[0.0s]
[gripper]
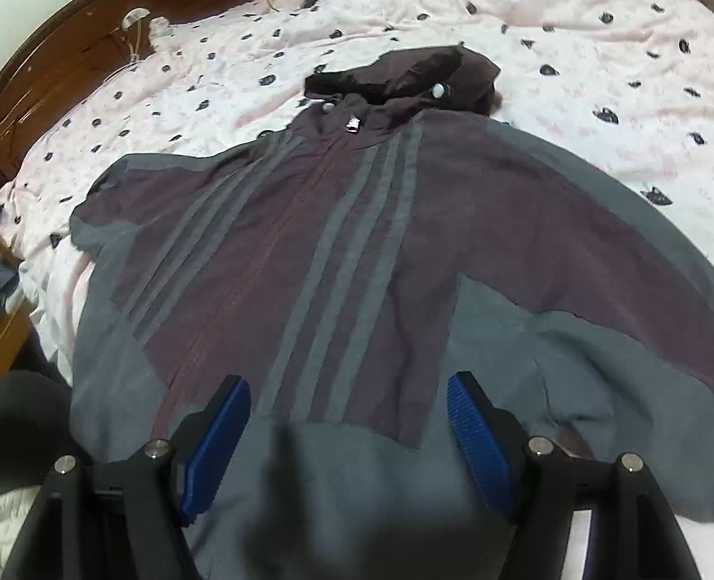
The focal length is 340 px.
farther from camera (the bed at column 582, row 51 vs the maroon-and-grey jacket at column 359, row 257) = The bed.
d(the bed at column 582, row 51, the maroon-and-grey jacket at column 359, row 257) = 51.9 cm.
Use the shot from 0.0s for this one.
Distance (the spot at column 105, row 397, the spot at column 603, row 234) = 34.5 cm.
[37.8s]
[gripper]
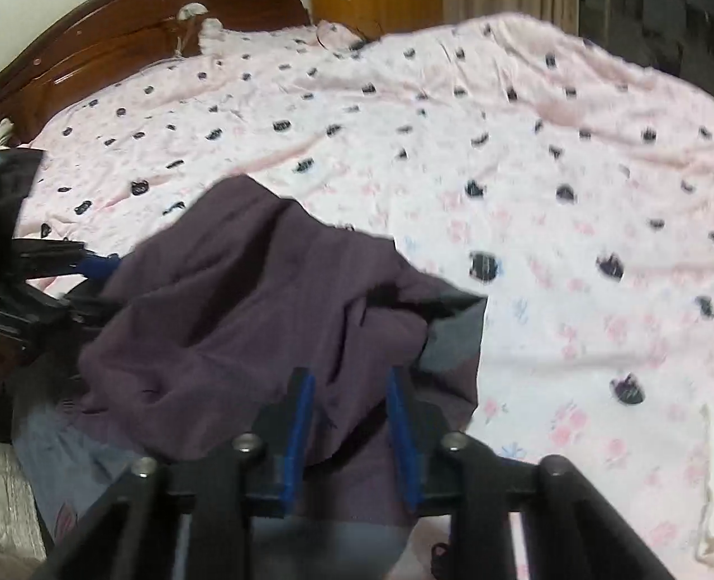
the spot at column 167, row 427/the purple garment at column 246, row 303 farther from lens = The purple garment at column 246, row 303.
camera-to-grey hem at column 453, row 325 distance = 18.5 cm.
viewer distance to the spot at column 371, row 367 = 15.4 cm.
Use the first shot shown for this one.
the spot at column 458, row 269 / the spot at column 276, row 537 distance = 16.0 cm.
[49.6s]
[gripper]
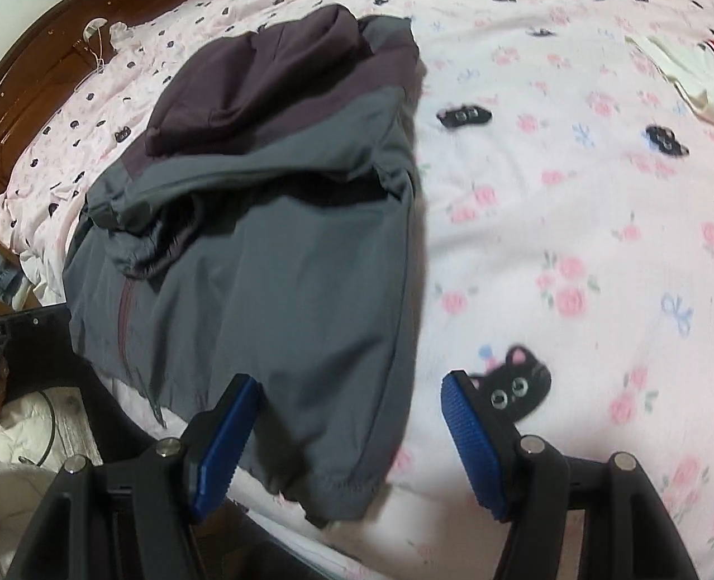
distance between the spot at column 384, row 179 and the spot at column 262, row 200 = 6.2 cm.
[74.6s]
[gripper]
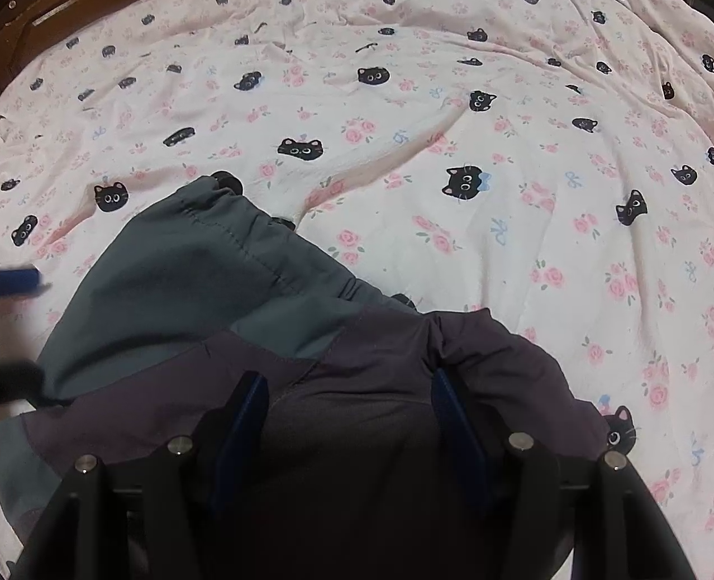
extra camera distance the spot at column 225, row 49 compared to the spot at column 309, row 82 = 7.2 cm.
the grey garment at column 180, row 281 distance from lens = 12.0 cm.
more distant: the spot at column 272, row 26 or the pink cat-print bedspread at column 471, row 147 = The spot at column 272, row 26.
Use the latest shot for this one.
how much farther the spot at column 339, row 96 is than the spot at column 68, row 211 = 7.2 cm.
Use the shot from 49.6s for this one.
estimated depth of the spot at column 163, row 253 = 17.7 cm.
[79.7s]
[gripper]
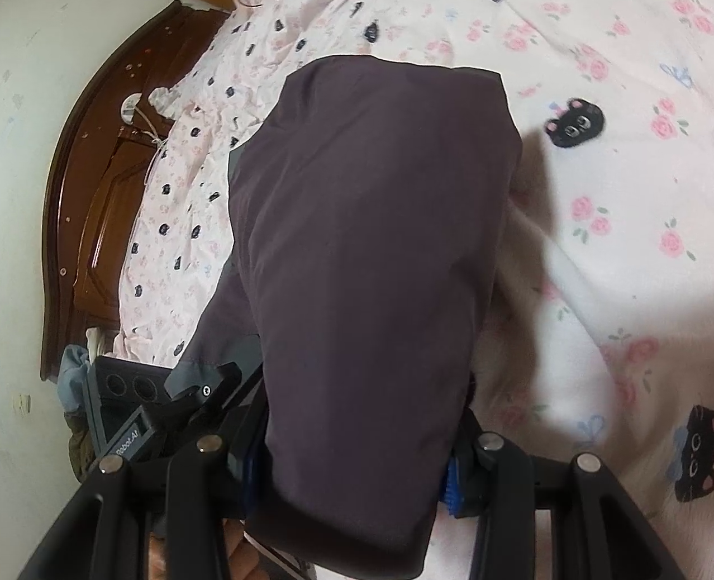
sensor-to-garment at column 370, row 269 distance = 8.7 cm.
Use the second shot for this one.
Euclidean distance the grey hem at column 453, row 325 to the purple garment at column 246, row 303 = 12.1 cm.
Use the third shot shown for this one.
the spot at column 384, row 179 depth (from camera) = 14.8 cm.
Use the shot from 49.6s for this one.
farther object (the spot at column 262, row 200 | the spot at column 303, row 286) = The spot at column 262, row 200.
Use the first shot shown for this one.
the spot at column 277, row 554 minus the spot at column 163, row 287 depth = -11.2 cm.
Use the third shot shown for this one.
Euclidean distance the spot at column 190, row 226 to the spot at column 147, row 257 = 3.5 cm.
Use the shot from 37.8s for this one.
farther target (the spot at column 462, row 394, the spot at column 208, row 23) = The spot at column 208, row 23.
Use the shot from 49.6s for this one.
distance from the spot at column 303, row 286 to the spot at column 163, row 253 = 10.2 cm.
